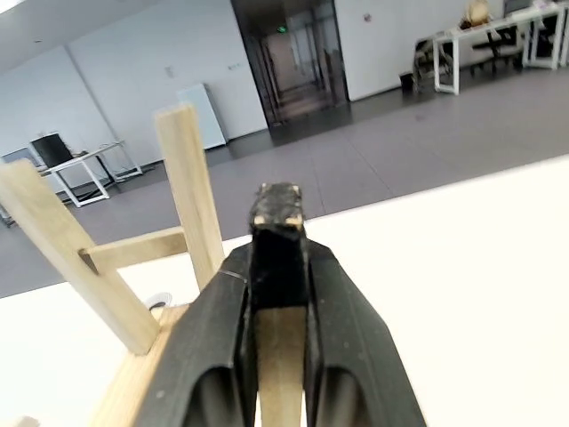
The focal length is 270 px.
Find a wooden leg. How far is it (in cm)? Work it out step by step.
Pixel: (179, 131)
Endpoints: (175, 202), (212, 193)
Span in pixels = √((212 − 175)² + (202 − 193)²) = 38 px
Real span ≈ 2.9 cm
Depth = focal length × real span / span in pixels = 270 × 2.9 / 38 = 20.6 cm
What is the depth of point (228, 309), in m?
0.065
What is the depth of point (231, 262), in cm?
7.9
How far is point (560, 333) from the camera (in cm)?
20.8
